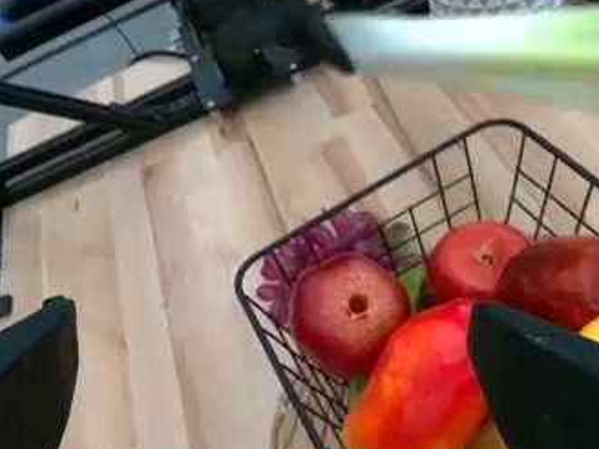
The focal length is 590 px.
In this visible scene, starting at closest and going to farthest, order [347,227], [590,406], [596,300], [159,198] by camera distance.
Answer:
[590,406] < [596,300] < [347,227] < [159,198]

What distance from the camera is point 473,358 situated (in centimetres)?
11.3

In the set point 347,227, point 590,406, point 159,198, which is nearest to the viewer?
point 590,406

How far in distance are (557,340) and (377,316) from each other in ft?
0.923

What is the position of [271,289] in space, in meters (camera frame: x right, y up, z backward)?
(-0.026, -0.057, -0.519)

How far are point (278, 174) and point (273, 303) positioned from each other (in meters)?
0.170

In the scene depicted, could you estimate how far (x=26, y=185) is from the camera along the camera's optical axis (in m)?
0.741

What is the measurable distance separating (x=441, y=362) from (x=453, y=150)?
0.317m

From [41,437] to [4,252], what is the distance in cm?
68.8

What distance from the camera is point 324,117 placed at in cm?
67.5

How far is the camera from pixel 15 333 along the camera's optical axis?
0.278 feet

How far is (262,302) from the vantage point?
1.791 feet

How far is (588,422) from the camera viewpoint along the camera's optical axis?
82mm

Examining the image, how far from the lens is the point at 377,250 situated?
51.2 centimetres

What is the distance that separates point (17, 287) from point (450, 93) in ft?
1.725

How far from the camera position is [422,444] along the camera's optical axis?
0.324 m

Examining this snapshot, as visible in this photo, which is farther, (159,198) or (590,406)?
(159,198)

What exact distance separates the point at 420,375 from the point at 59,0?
34.97 inches

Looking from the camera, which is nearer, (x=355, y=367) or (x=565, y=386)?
(x=565, y=386)

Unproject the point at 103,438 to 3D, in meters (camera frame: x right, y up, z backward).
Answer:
(-0.173, -0.189, -0.504)

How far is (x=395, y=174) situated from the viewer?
1.518ft

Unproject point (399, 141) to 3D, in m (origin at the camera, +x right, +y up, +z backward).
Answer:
(0.100, 0.085, -0.623)
